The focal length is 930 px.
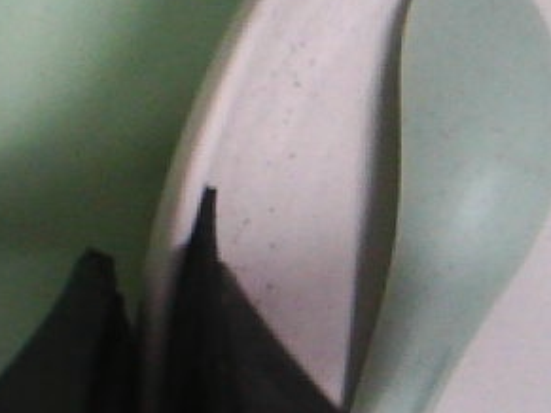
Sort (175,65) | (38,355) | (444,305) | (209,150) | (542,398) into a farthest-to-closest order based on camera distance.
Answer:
(542,398), (444,305), (175,65), (209,150), (38,355)

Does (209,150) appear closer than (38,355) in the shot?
No

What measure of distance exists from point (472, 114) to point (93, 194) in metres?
0.071

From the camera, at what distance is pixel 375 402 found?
0.174 m

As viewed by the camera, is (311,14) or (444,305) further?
(444,305)

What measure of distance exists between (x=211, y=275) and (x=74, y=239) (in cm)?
4.2

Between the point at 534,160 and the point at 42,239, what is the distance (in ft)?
0.304

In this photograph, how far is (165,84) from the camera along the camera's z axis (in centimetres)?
15.4

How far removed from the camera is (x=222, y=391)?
90mm

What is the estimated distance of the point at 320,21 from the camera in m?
0.158

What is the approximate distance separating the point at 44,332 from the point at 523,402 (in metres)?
0.128

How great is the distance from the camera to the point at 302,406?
0.287 feet

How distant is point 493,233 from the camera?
0.579ft

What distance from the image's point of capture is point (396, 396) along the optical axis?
0.175m

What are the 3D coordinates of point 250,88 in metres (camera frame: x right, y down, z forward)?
(-0.004, -0.019, 0.149)

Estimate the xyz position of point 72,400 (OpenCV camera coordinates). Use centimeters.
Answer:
(-1.8, 1.7, 8.4)

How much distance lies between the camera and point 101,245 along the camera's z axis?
14.8cm

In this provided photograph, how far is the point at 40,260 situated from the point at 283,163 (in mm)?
44

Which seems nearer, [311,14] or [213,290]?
[213,290]

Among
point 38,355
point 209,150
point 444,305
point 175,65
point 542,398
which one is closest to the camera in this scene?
point 38,355

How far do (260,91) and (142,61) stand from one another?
2.0 centimetres

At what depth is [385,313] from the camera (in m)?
0.174

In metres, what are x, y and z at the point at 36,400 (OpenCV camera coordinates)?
(-0.021, 0.017, 0.084)
